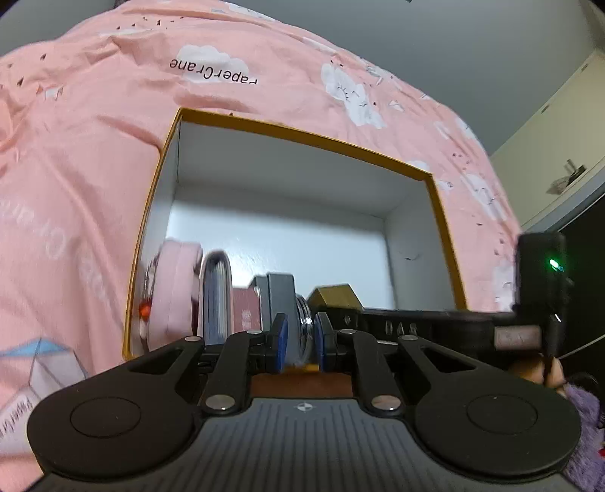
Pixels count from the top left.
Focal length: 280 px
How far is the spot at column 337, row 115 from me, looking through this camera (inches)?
20.6 in.
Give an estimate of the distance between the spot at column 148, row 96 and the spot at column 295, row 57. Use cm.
36.4 cm.
